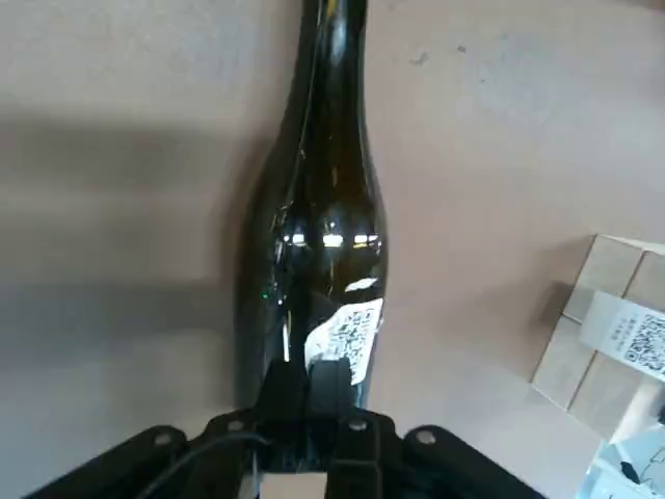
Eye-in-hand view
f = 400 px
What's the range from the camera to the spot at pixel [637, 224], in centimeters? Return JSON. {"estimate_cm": 46.9}
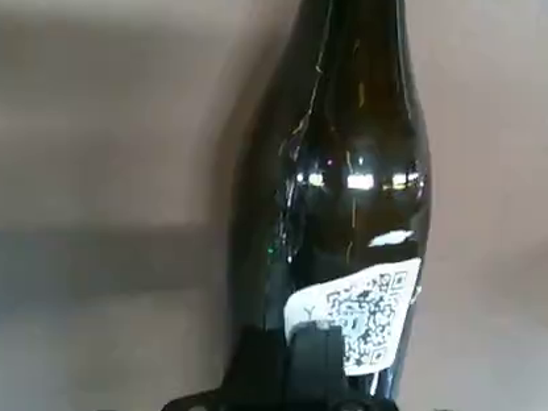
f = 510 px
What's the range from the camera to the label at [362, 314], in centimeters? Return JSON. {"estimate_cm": 18.8}
